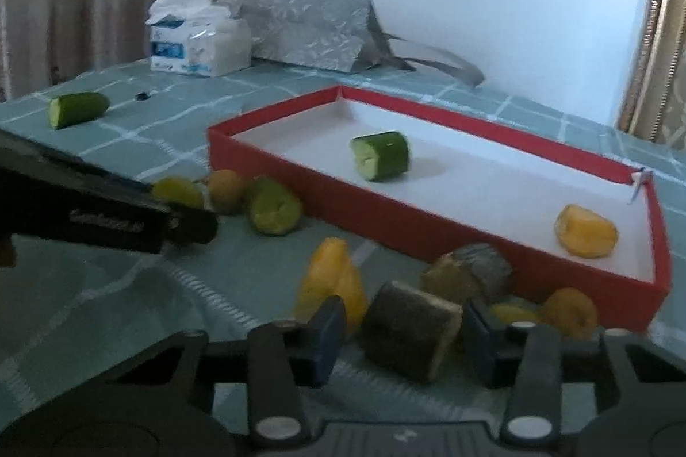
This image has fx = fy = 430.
### What depth direction, closer to the camera or farther from it, takes the box near <479, 180> to the green fruit near <274, 211>?
(A) closer
(B) farther
A

### Is the green fruit near <274, 211> too wide to fit in the gripper, which opens to 0.023 metres?
(A) Yes
(B) No
A

### Compared with the green fruit near <274, 211>, which side is the box near <479, 180> on in the image, left or right?
(A) right
(B) left
A

